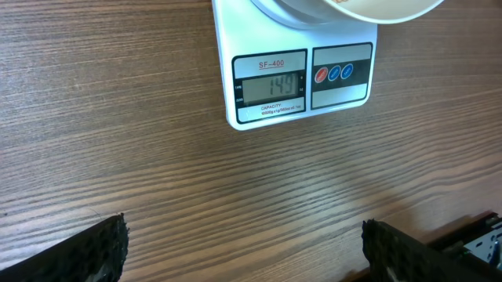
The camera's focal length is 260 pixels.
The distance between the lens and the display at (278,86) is 22 centimeters.
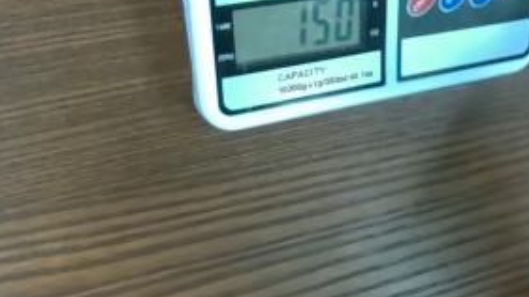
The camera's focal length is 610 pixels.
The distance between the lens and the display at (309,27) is 21 centimeters.
